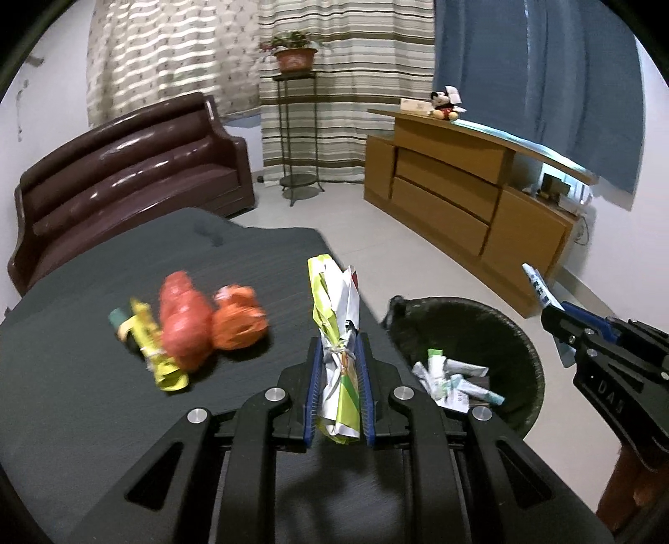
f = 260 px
what depth is pixel (328, 465) at
Answer:
11.9 centimetres
I'm trying to figure out if the yellow wrapper at (155, 356) or pixel (143, 187) is closer to the camera. Which?
Answer:
The yellow wrapper at (155, 356)
From this vantage point, how far off is pixel (182, 91)?
Answer:
128.9 centimetres
depth from camera for the black bin at (519, 335)
Answer:
30.2 centimetres
Depth-wise, the orange bag at (239, 323) or pixel (159, 204): which comes first?
Answer:
The orange bag at (239, 323)
I'd like the distance from the camera to the red bag at (184, 322).
Answer:
15.3 centimetres
